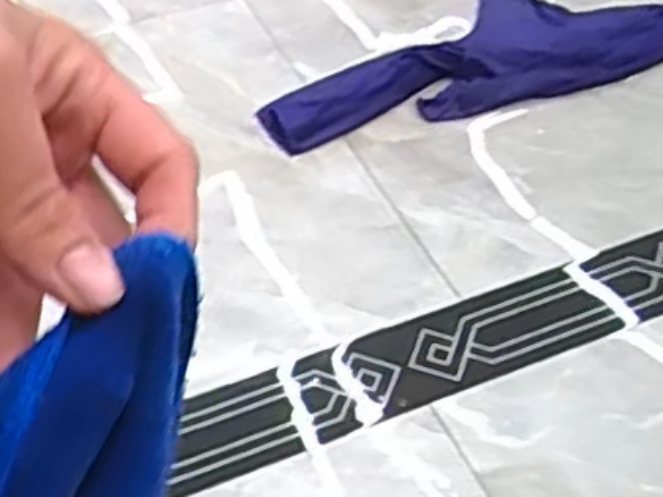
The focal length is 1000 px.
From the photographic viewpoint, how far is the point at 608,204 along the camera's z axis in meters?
1.200

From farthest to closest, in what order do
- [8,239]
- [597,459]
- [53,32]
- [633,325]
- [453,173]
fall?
1. [453,173]
2. [633,325]
3. [597,459]
4. [53,32]
5. [8,239]

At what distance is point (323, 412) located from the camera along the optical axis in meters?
0.984

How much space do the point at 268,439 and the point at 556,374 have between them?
0.299 meters

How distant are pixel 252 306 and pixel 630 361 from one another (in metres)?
0.386

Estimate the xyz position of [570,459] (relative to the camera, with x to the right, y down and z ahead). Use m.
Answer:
(0.222, 0.198, 0.968)

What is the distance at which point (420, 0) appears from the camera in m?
1.422

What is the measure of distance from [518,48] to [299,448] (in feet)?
2.061

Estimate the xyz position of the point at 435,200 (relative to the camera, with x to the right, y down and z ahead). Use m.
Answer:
(0.118, -0.055, 1.171)

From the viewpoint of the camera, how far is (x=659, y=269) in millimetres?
1130

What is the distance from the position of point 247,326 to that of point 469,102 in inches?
16.58

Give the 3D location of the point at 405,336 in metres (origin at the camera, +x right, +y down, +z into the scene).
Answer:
(0.076, 0.091, 1.051)

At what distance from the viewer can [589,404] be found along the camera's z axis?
39.75 inches

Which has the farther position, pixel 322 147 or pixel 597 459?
pixel 322 147

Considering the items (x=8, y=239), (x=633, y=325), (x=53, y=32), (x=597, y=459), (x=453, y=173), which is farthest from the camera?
(x=453, y=173)

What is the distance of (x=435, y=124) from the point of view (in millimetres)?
1252

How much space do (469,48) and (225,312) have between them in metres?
0.486

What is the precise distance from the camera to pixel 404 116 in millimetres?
1257

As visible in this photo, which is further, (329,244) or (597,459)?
(329,244)

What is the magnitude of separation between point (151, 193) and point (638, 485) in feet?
2.649

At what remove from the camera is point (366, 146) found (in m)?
1.230

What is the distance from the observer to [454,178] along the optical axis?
119.0cm

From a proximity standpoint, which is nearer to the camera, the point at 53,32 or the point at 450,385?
the point at 53,32
